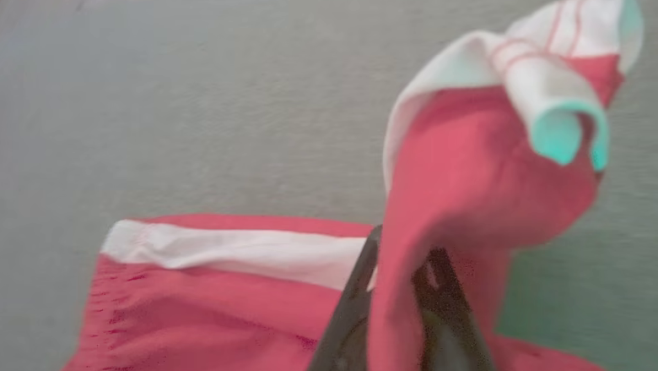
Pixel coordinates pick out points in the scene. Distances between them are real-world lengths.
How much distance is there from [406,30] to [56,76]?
32.2 cm

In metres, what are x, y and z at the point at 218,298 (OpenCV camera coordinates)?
(-0.045, 0.047, 0.179)

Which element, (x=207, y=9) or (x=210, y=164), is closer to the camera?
(x=210, y=164)

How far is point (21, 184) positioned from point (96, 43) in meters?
0.13

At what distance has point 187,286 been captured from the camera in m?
0.18

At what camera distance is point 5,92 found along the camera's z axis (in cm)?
43.6

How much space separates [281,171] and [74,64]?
264mm

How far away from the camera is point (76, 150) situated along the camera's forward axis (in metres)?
0.34

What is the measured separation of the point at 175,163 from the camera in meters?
0.28

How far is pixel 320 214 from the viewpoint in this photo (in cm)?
21.2

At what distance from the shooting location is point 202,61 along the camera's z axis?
309 millimetres

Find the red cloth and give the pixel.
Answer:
[464,177]

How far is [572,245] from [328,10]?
20.7 centimetres

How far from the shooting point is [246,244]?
0.615ft

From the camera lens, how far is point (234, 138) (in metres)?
0.26

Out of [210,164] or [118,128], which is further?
[118,128]

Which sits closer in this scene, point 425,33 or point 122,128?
point 425,33

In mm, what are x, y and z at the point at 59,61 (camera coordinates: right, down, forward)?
(-237, -110, 409)
